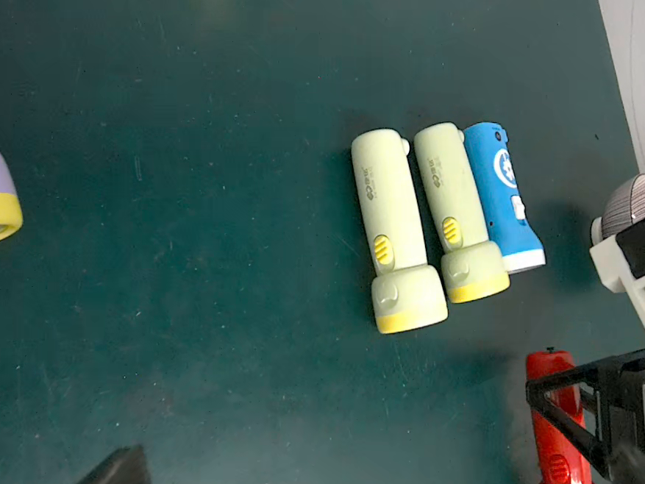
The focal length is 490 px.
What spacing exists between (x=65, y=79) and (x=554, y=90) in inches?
18.29

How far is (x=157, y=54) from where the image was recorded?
27.5cm

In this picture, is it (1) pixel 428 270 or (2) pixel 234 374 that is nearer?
(2) pixel 234 374

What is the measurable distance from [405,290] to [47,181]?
190mm

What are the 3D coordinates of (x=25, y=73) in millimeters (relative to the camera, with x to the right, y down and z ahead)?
(-134, -73, 240)

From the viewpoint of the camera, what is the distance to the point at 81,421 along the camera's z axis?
234 millimetres

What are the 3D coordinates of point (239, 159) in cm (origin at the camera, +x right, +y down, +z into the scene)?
(-4.6, -4.6, 29.2)

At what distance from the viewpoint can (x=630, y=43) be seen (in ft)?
2.08

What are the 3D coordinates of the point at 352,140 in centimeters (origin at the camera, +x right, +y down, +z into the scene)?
(2.3, -6.7, 34.0)

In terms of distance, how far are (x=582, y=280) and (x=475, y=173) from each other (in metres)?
0.20

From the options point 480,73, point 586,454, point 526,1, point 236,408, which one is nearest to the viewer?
point 236,408

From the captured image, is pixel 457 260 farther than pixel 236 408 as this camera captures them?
Yes

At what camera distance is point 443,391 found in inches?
13.78

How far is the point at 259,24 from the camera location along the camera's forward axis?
0.31 metres

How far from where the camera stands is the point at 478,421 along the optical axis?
1.193 ft

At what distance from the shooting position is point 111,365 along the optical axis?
24.3cm

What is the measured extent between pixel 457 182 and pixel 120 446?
0.807ft

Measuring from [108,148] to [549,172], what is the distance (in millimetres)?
400

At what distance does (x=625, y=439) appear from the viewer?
0.28 meters

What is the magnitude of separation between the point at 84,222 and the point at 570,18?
57.7 centimetres

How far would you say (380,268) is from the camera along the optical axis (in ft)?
1.01

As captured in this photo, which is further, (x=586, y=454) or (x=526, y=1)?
(x=526, y=1)

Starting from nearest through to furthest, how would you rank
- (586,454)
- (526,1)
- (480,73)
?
(586,454) < (480,73) < (526,1)
